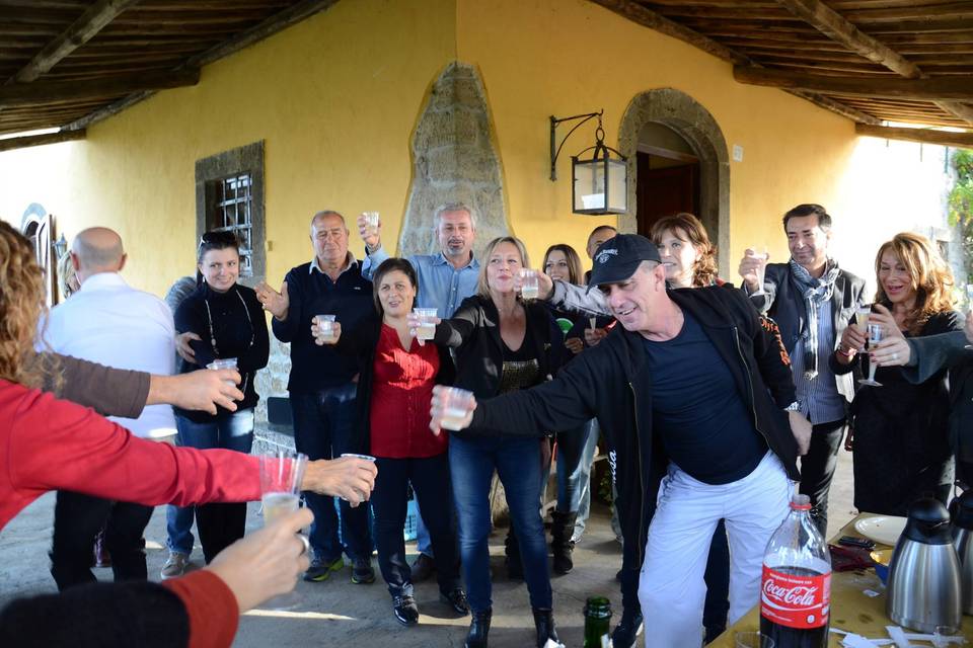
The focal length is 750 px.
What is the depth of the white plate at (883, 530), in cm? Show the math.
Opposite edges: (853, 525), (903, 530)
Real span: about 15.2 cm
Span in the image = sqrt((903 - 853)^2 + (530 - 525)^2) = 50 px
Distance from the camera = focal length * real span / span in the image = 750 * 15.2 / 50 = 228.0 cm
